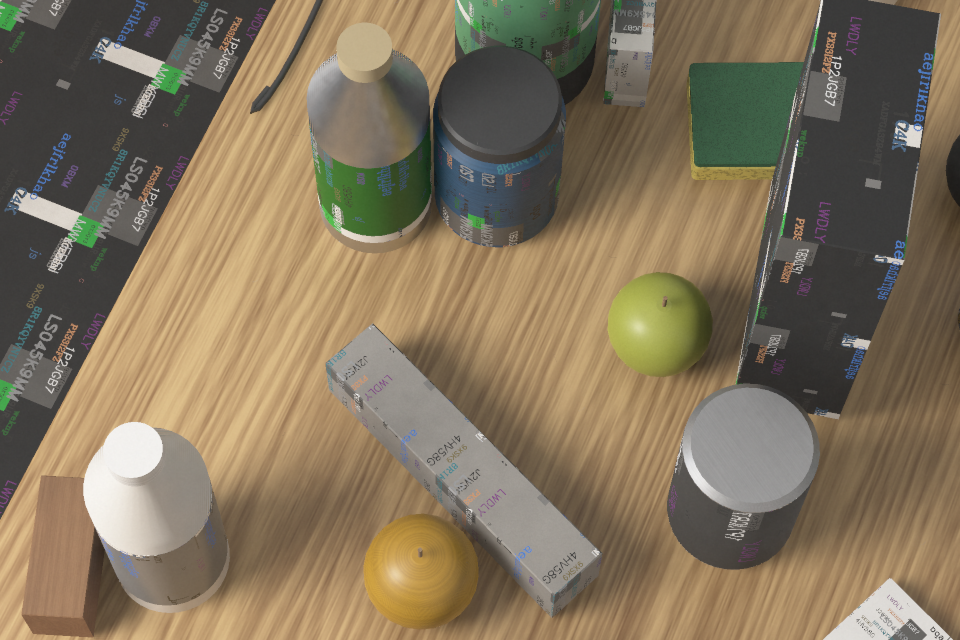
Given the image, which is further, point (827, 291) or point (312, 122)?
point (312, 122)

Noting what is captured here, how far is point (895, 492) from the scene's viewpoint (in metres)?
1.366

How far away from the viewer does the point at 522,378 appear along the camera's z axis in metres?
1.392

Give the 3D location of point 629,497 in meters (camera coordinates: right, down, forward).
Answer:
(0.087, 0.103, 1.363)

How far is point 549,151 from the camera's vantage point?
1.335 meters

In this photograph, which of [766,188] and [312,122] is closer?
[312,122]

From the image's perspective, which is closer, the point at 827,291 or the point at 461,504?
the point at 827,291

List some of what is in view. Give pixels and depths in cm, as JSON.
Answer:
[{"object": "bottle", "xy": [371, 142], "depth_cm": 129.9}, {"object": "block", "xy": [63, 562], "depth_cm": 130.3}]

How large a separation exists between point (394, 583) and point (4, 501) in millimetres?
1018

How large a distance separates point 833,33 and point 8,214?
1.290m

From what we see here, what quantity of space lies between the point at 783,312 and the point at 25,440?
115.5 centimetres

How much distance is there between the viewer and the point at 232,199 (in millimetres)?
1437

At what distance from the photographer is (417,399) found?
1339 mm

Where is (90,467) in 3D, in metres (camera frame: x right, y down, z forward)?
(-0.204, 0.077, 1.231)

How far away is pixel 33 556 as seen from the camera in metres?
1.304

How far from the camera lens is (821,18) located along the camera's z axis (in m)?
1.232

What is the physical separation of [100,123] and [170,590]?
1161 mm

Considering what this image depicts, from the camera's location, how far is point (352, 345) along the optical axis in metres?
1.352
